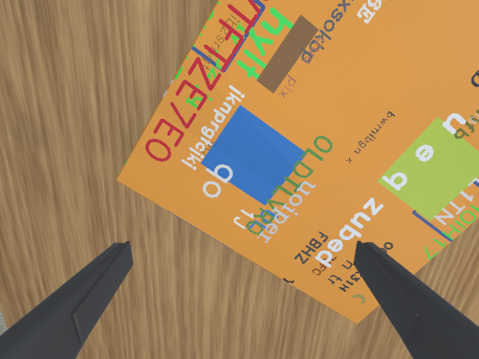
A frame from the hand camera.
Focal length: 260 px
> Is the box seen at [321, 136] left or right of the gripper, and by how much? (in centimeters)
To line the gripper up with the box seen at [321, 136], it needs to move 3.7 cm right.
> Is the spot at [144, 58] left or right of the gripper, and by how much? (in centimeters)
To line the gripper up with the spot at [144, 58], it needs to move 5.2 cm left.
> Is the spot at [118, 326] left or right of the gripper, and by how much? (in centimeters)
To line the gripper up with the spot at [118, 326], it needs to move 9.5 cm left.
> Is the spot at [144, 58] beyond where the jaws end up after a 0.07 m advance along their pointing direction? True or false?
False.
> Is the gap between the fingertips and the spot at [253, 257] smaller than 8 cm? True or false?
True.
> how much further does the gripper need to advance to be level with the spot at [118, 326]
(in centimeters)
The approach depth from the fingertips to the spot at [118, 326] is about 5.5 cm.
